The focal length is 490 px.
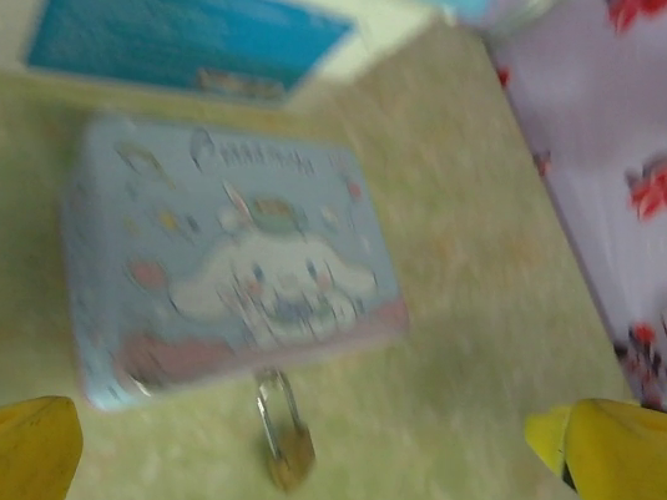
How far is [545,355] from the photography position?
543 mm

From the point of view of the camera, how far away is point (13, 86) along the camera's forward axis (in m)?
0.273

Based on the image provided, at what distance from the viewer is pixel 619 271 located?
72.7 cm

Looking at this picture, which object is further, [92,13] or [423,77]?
[423,77]

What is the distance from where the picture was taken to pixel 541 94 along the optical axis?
0.808m

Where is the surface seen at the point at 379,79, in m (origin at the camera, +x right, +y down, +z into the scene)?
(0.052, -0.192, 0.549)

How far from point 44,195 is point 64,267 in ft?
0.144

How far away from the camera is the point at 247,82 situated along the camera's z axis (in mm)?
345

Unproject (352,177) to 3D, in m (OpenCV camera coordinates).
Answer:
(0.012, -0.047, 0.320)

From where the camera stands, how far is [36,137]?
271 mm

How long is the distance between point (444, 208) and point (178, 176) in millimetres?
354

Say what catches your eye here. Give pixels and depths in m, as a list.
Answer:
- padlock (291, 445): 0.279 m

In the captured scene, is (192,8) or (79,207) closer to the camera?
(79,207)

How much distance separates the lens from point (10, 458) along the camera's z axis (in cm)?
7.4

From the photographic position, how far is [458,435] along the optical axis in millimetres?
403

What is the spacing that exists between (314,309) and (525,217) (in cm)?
48.0

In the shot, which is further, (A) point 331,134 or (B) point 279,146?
(A) point 331,134

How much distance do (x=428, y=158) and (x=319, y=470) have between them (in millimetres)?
357
